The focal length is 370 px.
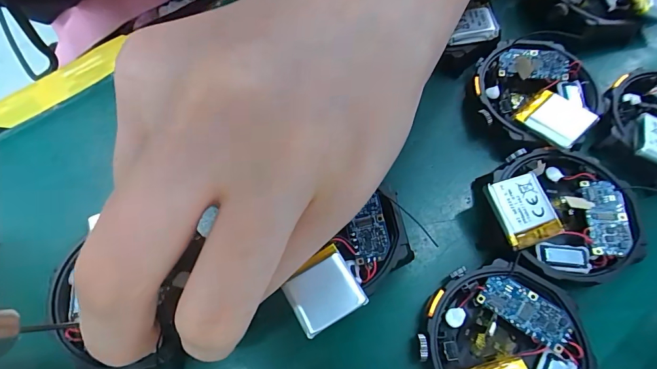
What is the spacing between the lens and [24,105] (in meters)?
0.157

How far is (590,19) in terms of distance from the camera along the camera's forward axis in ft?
0.535

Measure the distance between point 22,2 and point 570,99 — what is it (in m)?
0.342

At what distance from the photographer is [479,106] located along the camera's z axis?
14.9 cm

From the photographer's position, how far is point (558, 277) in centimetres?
11.9

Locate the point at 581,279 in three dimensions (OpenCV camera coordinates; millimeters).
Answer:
(81, 30, 119)

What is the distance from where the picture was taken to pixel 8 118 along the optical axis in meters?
0.156

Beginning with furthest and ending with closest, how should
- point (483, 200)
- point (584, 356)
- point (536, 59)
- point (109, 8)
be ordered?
point (109, 8) → point (536, 59) → point (483, 200) → point (584, 356)

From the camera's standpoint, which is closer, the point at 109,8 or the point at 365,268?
the point at 365,268

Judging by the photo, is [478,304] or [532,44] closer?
[478,304]

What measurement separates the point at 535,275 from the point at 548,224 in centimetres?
1.8

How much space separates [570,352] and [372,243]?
0.068m

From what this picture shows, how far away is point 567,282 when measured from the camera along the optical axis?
118 mm

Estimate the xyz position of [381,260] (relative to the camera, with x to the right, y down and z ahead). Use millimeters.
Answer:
(17, 25, 123)

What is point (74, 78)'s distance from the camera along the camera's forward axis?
0.536 feet

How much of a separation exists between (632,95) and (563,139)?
4.7 cm

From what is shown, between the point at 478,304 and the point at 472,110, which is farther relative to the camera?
the point at 472,110

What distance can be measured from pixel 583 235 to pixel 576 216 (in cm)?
1.1

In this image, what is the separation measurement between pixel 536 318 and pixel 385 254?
1.98 inches

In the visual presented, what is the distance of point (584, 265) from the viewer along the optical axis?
124 mm

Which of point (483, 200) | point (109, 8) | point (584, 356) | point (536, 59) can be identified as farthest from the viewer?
point (109, 8)

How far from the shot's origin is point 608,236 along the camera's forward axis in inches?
4.95

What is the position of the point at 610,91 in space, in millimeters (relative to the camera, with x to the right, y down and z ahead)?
(116, -38, 153)
